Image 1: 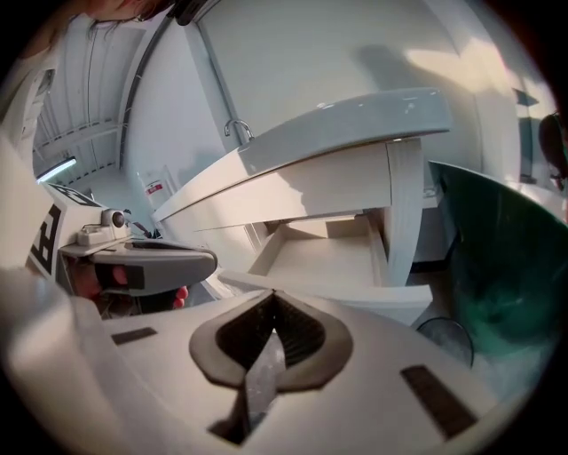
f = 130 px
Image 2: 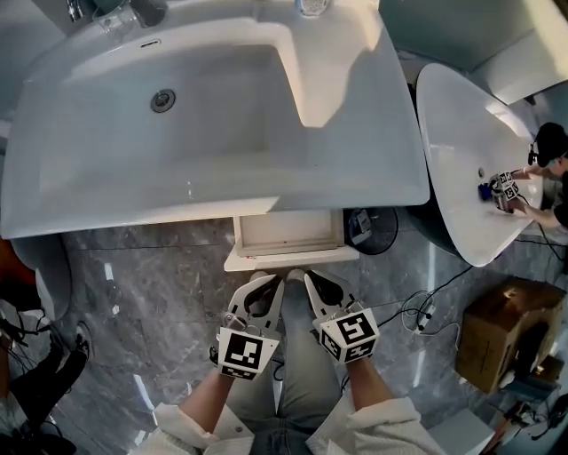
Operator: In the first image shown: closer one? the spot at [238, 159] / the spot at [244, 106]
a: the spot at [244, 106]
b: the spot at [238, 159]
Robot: b
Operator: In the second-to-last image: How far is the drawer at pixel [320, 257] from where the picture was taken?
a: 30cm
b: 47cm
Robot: a
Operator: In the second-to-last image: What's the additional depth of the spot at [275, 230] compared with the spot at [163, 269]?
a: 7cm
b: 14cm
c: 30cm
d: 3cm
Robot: c
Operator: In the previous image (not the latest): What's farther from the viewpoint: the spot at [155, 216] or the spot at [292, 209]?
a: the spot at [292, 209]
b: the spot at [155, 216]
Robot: b
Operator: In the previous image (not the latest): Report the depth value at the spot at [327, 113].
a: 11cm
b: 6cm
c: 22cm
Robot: a
